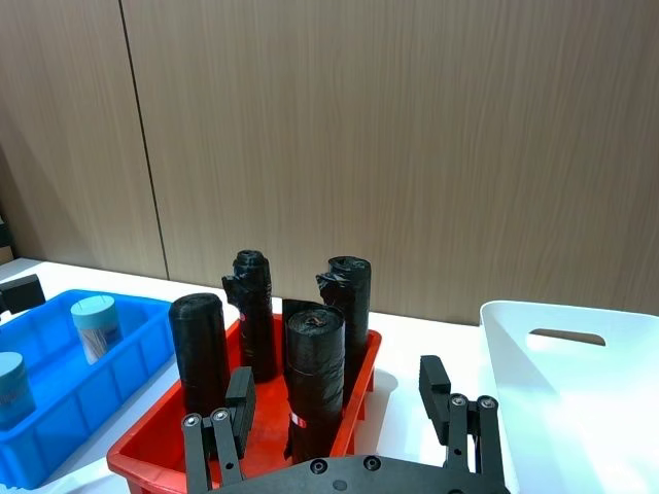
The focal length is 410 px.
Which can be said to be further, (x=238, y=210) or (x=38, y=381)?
(x=238, y=210)

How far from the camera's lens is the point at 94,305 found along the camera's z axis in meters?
0.51

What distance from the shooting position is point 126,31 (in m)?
0.62

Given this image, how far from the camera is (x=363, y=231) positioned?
24.24 inches

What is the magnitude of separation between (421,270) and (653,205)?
0.963ft

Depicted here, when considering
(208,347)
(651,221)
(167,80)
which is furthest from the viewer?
(167,80)

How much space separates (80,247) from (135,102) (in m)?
0.34

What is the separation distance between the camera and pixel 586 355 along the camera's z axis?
443 millimetres

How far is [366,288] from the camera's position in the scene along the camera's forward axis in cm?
41.5

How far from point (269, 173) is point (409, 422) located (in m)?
0.40

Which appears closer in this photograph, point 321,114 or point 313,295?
point 321,114

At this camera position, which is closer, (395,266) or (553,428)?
(553,428)

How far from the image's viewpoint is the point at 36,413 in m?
0.36

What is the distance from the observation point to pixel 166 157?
2.227 feet

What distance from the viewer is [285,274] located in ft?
2.26

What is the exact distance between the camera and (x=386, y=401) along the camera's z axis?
0.47 m

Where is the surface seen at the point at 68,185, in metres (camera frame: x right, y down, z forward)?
(-0.494, -0.118, 0.766)

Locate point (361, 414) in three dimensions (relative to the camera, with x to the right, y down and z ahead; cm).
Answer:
(3.7, 17.9, 43.3)

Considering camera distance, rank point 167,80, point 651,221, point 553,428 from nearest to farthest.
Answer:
point 553,428
point 651,221
point 167,80

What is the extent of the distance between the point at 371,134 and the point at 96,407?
0.47 m

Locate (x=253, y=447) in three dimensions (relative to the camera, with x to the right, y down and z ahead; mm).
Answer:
(-75, 201, 406)

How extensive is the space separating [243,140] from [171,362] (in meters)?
0.34

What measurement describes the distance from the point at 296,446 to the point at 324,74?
1.498 ft
